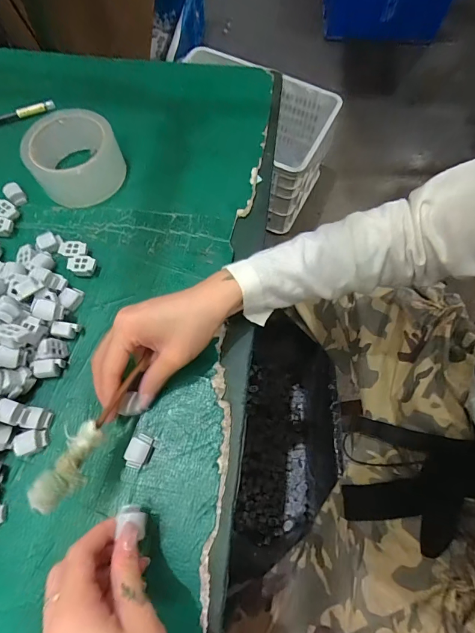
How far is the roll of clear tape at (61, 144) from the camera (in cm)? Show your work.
Endpoints: (20, 159), (124, 159)
Actual size ≈ 11.4 cm
Size in pixels = 124 - 20 = 104 px
Focal length ≈ 360 px
Distance = focal length * actual size / size in pixels = 360 * 11.4 / 104 = 39.5 cm
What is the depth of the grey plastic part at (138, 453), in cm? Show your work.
Endpoints: (146, 435), (131, 467)
Actual size ≈ 3.0 cm
Size in pixels = sqrt((146 - 131)^2 + (467 - 435)^2) = 35 px
Distance = focal length * actual size / size in pixels = 360 * 3.0 / 35 = 30.9 cm
